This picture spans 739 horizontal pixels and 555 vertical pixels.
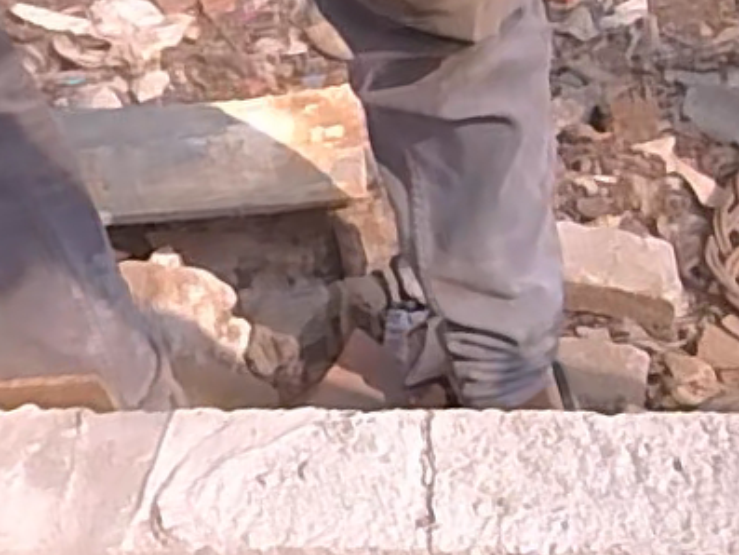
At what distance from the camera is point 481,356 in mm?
758

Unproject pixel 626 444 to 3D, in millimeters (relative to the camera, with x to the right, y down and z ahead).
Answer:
(114, 74, 457)

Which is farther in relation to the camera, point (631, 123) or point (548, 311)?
point (631, 123)

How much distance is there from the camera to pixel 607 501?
0.438 m

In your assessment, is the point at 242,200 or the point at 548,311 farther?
the point at 242,200

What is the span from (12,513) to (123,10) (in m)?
0.929

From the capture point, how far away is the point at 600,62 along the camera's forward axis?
3.839 feet

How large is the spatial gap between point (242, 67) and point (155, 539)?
837mm

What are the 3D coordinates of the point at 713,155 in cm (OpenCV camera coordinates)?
(34.9, -12.4, 104.9)

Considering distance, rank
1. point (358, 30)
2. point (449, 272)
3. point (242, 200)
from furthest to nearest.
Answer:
1. point (242, 200)
2. point (449, 272)
3. point (358, 30)

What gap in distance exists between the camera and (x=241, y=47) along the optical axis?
1.241m

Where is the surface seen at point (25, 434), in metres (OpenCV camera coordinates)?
(-0.157, 0.073, 0.495)

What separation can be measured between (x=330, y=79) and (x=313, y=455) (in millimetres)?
795

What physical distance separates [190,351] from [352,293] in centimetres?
16.8

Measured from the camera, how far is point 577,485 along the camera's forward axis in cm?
44.6

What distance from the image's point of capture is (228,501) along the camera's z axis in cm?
45.7

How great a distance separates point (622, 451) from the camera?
1.492 feet

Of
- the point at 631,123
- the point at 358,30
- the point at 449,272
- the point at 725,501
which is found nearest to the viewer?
the point at 725,501

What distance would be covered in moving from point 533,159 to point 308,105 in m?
0.359

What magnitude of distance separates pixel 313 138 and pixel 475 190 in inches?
13.20

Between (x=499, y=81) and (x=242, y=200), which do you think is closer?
(x=499, y=81)

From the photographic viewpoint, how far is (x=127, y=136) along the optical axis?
3.213 ft

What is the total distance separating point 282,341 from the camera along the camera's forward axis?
92.3 centimetres
